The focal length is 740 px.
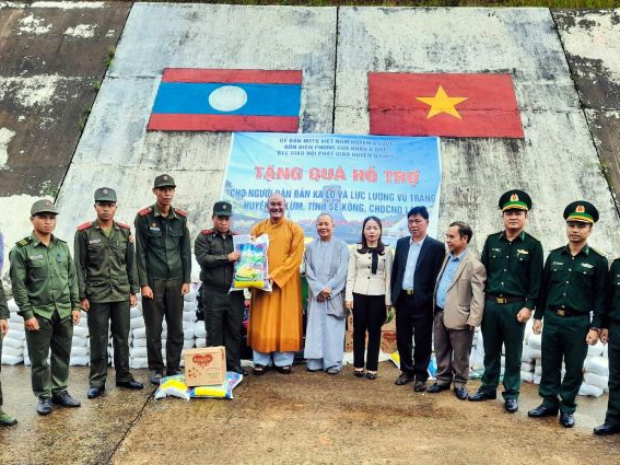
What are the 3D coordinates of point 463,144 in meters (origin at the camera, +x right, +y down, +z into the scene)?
(2.51, -1.43, 12.11)

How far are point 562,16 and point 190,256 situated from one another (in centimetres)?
1078

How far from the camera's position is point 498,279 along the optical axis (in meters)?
6.31

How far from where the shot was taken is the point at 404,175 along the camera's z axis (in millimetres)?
11289

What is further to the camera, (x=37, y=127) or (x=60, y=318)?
(x=37, y=127)

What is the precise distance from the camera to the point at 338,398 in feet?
21.2

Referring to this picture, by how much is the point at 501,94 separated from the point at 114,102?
6.83 meters

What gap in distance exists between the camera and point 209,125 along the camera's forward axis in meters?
12.4

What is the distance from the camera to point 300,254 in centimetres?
739

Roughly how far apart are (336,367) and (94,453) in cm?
290

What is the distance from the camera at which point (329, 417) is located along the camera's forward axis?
19.4 ft

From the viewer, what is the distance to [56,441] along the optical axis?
5.32 m

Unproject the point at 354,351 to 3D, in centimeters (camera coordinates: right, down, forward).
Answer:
(44, 118, 729)

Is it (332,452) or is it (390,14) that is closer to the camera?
(332,452)

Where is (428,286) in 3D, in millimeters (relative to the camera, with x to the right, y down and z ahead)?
(1109, 503, 6928)

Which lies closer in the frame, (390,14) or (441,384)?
(441,384)

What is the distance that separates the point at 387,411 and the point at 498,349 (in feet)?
3.74

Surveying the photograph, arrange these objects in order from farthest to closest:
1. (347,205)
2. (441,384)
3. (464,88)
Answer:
1. (464,88)
2. (347,205)
3. (441,384)

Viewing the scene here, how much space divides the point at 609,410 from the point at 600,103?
8.57 m

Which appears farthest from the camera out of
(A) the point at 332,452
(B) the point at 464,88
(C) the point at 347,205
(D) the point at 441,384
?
(B) the point at 464,88

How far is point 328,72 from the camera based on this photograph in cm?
1348

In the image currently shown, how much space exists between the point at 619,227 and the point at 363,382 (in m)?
5.85

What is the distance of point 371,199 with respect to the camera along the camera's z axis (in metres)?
11.0
